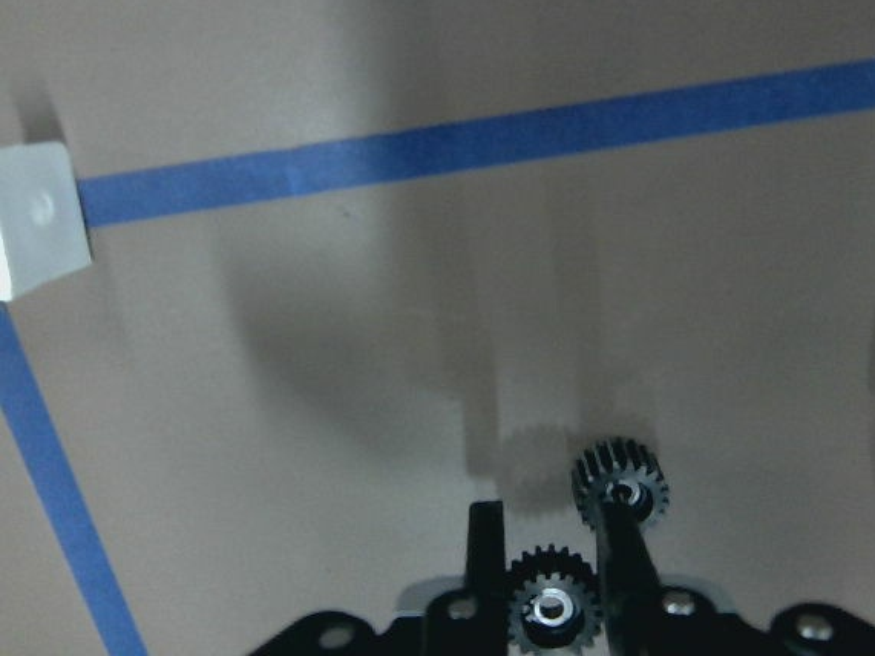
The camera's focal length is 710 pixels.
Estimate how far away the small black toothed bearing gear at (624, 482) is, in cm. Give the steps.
Real size: about 2.1 cm
Edges: (572, 485), (664, 480)
Size in pixels = sqrt((664 - 572)^2 + (485 - 480)^2) = 92 px
Distance = focal length * real size / size in pixels = 710 * 2.1 / 92 = 16.2 cm
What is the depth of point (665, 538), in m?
0.181
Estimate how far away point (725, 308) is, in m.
0.160
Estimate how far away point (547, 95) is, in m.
0.142
